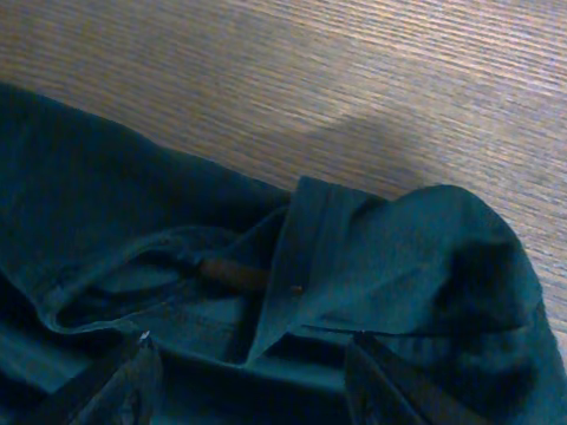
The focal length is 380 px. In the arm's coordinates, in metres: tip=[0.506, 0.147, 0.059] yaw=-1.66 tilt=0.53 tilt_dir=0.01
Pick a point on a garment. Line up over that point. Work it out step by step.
Garment: at (54, 223)
Spot straight below the gripper: (257, 314)
Error right in the image ≈ -0.082 m
Error up in the image ≈ 0.035 m
Image right, in the arm's axes = (cos(yaw), sin(yaw)) = (cos(-1.66), sin(-1.66)) = (-0.089, -0.996)
Image up, in the arm's axes = (-sin(yaw), cos(yaw)) = (0.996, -0.089)
Move = error right * image right + error up * image up = -0.082 * (-0.089, -0.996) + 0.035 * (0.996, -0.089) = (0.042, 0.079) m
Target = tip + move = (0.506, 0.147) + (0.042, 0.079) = (0.548, 0.226) m
Length of the move = sqrt(0.042^2 + 0.079^2) = 0.089 m
Already lined up (within 0.02 m)? 0.089 >= 0.02, so no
